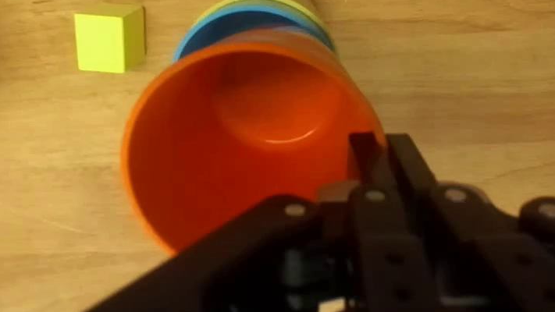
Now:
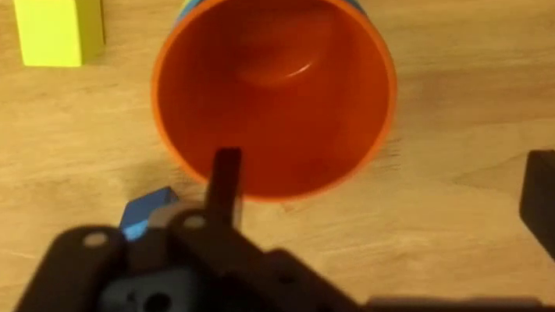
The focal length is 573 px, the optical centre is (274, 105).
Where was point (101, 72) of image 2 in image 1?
[142, 77]
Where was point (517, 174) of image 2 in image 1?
[505, 191]
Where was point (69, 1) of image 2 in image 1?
[118, 19]
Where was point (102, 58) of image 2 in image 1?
[143, 66]
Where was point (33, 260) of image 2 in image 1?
[76, 233]
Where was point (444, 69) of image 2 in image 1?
[436, 92]
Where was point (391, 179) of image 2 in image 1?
hidden
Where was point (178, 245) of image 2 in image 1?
on the gripper
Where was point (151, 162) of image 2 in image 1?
hidden
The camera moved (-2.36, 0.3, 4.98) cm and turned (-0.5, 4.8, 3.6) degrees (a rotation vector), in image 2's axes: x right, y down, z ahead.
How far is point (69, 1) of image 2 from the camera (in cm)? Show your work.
In image 1: (118, 19)
Lens distortion: small
Without the rotation = (118, 19) rotated by (0.5, -4.8, -3.6) degrees = (59, 23)
Disparity in y = 23 - 1 = 22 px
Pixels from centre = 23 - 105 = -82 px
Depth = (focal length * move down - pixels from centre * move ahead) / disparity = (573 * 0.3 - (-82) * 4.98) / 22 = (171.9 - (-408.36)) / 22 = 580.26 / 22 = 26.4 cm
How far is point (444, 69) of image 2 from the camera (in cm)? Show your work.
In image 1: (436, 92)
Lens distortion: small
Without the rotation = (436, 92) rotated by (0.5, -4.8, -3.6) degrees = (384, 79)
Disparity in x = 384 - 444 = -60 px
Pixels from centre = 384 - 274 = 110 px
Depth = (focal length * move right - pixels from centre * move ahead) / disparity = (573 * (-2.36) - 110 * 4.98) / (-60) = (-1352.28 - 547.8) / (-60) = -1900.08 / (-60) = 31.7 cm
